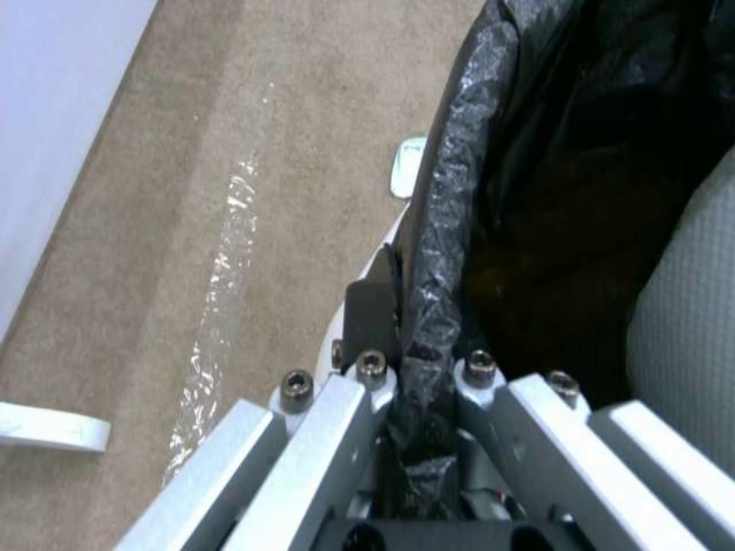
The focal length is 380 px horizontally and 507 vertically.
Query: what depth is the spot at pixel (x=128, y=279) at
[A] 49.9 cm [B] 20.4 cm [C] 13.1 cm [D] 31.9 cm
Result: A
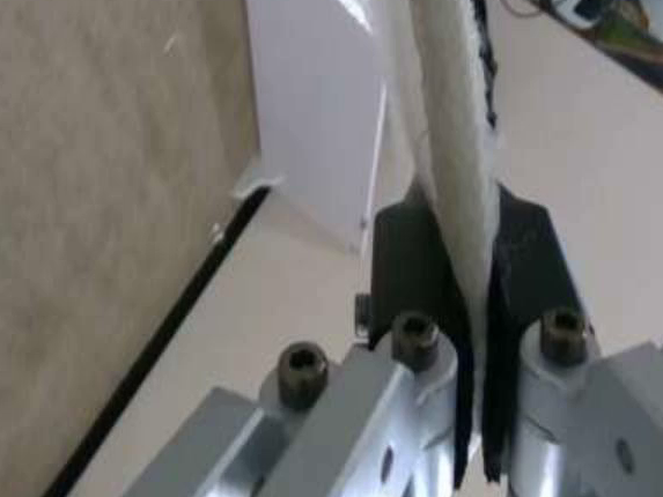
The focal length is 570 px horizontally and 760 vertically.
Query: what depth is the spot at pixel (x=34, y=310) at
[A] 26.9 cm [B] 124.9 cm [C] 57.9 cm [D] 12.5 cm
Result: B
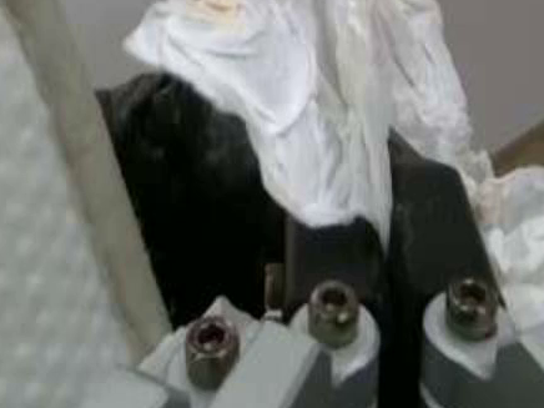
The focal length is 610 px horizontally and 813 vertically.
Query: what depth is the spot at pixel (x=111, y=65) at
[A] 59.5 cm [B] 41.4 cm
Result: A
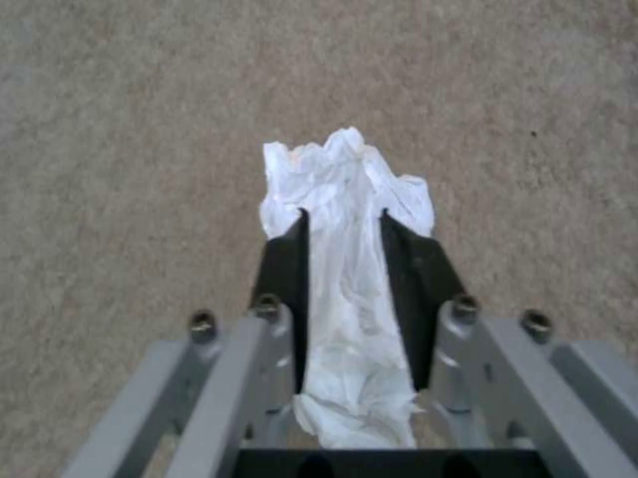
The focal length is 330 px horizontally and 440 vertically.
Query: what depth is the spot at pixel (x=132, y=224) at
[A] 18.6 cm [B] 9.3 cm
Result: A
